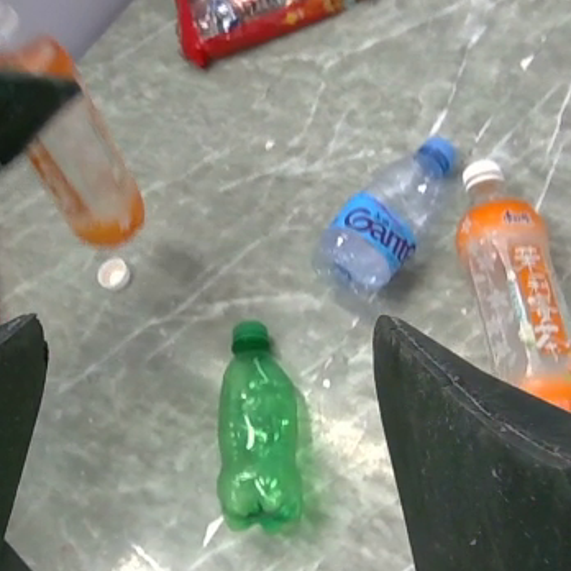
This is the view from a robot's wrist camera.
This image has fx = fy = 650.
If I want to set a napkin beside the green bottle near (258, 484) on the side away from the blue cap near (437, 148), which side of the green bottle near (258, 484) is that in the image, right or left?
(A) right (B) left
(B)
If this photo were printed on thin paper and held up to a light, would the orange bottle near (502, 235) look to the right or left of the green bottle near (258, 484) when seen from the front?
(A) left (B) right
(B)
